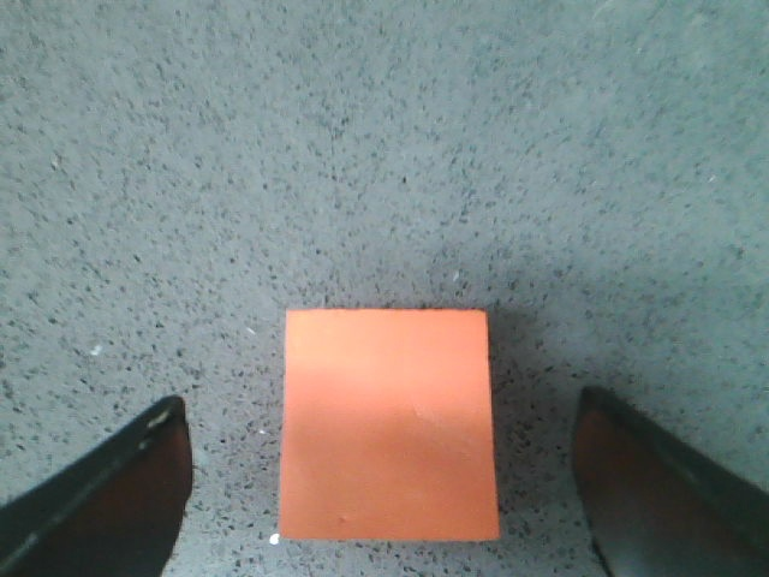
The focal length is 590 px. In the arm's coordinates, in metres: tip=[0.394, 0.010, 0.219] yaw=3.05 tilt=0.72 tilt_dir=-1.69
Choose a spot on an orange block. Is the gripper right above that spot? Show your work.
Orange block: pixel (388, 456)
Going straight down, the gripper lands at: (391, 455)
Error right in the image ≈ -0.001 m
Error up in the image ≈ -0.001 m
Image right, in the arm's axes = (cos(yaw), sin(yaw)) = (cos(3.05), sin(3.05)) = (-0.996, 0.091)
Image up, in the arm's axes = (-sin(yaw), cos(yaw)) = (-0.091, -0.996)
Move = error right × image right + error up × image up = -0.001 × (-0.996, 0.091) + (-0.001) × (-0.091, -0.996) = (0.001, 0.001) m
New position = tip + move = (0.394, 0.010) + (0.001, 0.001) = (0.395, 0.011) m
Length of the move = √(0.001² + 0.001²) = 0.001 m
Lined up (within 0.02 m)? 0.001 < 0.02, so yes
